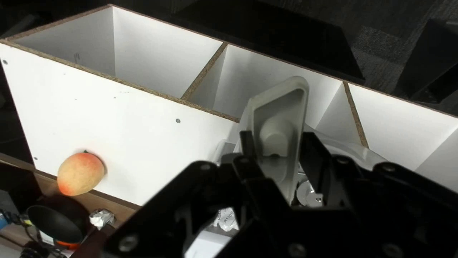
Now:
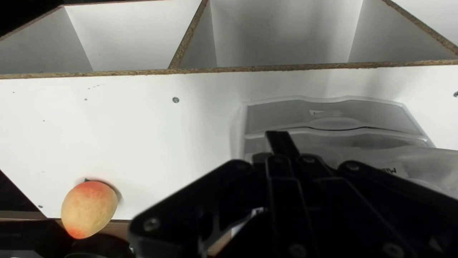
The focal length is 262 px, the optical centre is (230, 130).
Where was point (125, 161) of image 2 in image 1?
[122, 148]
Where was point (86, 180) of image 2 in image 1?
[85, 151]
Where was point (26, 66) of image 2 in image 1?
[69, 47]
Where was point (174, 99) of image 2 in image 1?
[177, 119]
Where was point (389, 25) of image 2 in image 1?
[344, 117]
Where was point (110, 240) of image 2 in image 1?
[72, 204]
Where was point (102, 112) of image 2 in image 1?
[122, 110]
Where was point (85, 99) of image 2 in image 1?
[114, 97]
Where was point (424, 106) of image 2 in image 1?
hidden
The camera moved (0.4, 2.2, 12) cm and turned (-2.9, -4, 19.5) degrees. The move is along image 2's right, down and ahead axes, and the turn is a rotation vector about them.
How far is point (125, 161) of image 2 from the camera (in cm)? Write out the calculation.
Same point in image 1: (122, 148)
Lens distortion: small
Without the rotation = (122, 148) rotated by (2.9, 4, -19.5) degrees = (153, 166)
Disparity in x = 153 − 125 = 28 px
Pixels from centre = 153 − 230 = -77 px
Depth = (focal length × move right − pixels from centre × move ahead) ÷ disparity = (262 × 0.4 − (-77) × 12) ÷ 28 = (104.8 − (-924)) ÷ 28 = 1028.8 ÷ 28 = 36.7 cm
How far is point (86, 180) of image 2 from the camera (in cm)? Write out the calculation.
Same point in image 1: (85, 151)
Lens distortion: small
Without the rotation = (85, 151) rotated by (2.9, 4, -19.5) degrees = (121, 180)
Disparity in x = 121 − 86 = 35 px
Pixels from centre = 121 − 230 = -109 px
Depth = (focal length × move right − pixels from centre × move ahead) ÷ disparity = (262 × 0.4 − (-109) × 12) ÷ 35 = (104.8 − (-1308)) ÷ 35 = 1412.8 ÷ 35 = 40.4 cm
